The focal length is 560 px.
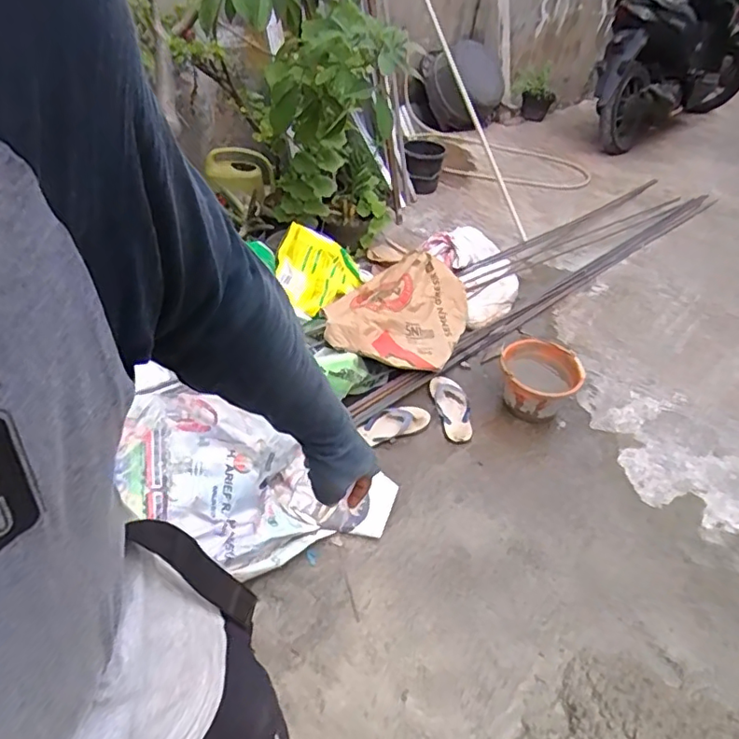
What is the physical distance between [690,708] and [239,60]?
2.43m

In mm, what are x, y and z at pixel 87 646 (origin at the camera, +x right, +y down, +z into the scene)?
(-150, 147, 299)

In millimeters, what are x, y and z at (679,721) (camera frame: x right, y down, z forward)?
(576, 653, 1046)

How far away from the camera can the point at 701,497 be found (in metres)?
1.48

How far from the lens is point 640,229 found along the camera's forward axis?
2507 mm

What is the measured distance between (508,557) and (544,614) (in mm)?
149

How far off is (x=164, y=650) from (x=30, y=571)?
27.7cm

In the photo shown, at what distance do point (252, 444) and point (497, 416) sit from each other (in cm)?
75.2

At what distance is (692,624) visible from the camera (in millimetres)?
1231

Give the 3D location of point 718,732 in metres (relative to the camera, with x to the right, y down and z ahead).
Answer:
(0.642, 0.667, 1.037)

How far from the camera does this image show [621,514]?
1.45 metres

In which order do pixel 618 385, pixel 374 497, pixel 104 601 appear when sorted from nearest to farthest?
pixel 104 601, pixel 374 497, pixel 618 385

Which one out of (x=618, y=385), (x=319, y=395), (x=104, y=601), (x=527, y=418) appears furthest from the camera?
(x=618, y=385)

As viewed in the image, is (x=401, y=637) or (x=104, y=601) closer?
(x=104, y=601)

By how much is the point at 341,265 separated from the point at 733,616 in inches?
57.56

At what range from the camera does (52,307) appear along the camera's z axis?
0.664 ft

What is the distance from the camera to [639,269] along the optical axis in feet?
7.63

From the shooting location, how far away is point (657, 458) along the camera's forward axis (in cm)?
158.6

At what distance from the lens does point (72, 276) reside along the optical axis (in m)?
0.21

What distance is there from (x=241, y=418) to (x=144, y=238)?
1.08m

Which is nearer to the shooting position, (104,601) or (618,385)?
(104,601)

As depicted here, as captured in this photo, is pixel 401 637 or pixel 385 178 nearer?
pixel 401 637

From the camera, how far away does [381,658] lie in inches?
46.57
